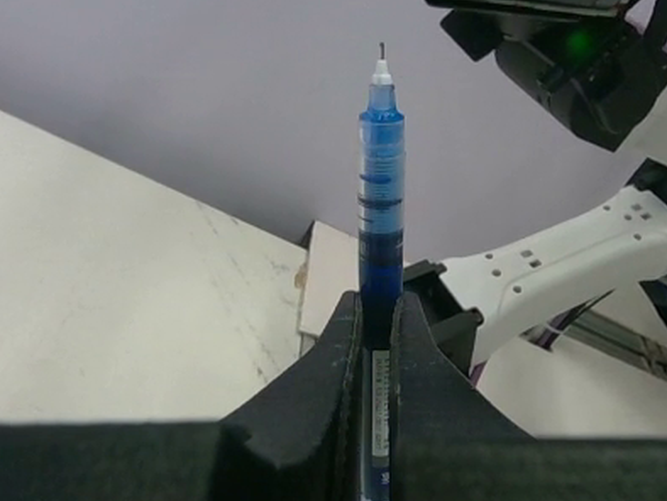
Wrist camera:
Would the surface at (595, 310) be farther from the viewpoint than the surface at (393, 261)? Answer yes or no.

yes

how far the surface at (595, 310) from the surface at (215, 330)
Round it.

0.65 m

Depth reading at the surface at (657, 403)? Round it.

0.81 m

Along the viewing direction, how far away is the surface at (551, 222)? Round it.

0.74 m

distance camera the surface at (226, 43)
Round it.

0.66 m

